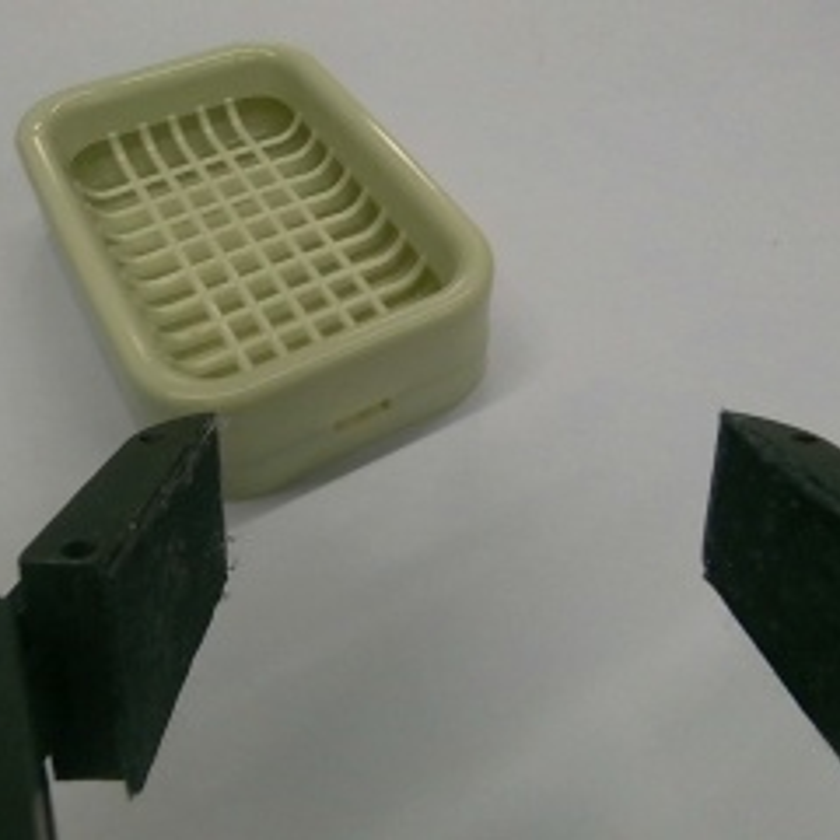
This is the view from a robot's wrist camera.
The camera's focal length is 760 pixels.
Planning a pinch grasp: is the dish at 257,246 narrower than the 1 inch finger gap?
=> Nope
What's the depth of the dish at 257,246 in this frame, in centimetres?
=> About 19.3 centimetres
